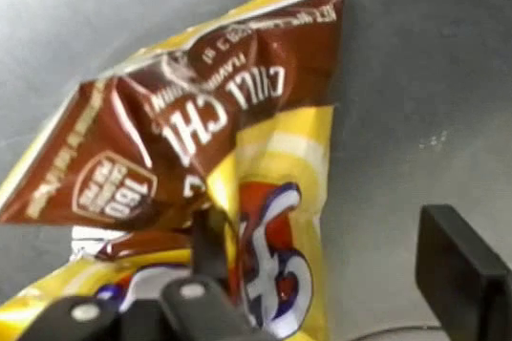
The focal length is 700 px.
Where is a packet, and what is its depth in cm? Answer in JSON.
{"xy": [192, 132], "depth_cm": 17.0}
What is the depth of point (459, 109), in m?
0.226
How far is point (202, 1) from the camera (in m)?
0.212
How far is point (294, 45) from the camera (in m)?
0.192
